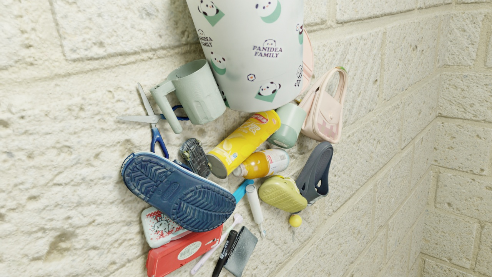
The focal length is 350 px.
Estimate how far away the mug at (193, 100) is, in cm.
68.1
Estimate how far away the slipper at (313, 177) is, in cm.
108.1
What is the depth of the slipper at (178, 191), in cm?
70.4
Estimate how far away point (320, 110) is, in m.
1.032
